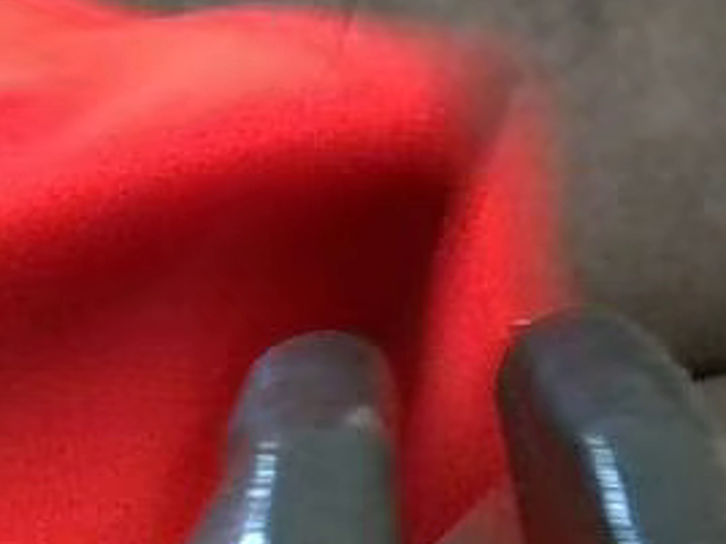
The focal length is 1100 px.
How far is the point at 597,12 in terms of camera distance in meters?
0.456

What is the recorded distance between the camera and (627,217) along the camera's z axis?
18.23 inches

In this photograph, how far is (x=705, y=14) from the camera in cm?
44.3

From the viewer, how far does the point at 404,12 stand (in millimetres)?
486

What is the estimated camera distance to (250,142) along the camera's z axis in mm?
98

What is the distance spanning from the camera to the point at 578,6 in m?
0.459

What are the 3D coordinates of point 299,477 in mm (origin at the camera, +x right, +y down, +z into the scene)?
(-4, 13, 69)

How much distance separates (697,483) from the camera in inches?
2.66

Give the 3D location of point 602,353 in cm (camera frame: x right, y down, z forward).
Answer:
(1.8, 0.6, 8.6)

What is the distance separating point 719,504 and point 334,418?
2.5 cm

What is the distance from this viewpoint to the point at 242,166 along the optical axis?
98 mm

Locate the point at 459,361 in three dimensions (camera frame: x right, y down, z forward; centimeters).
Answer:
(0.8, 0.8, 9.8)

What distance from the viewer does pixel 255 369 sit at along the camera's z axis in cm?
8.7
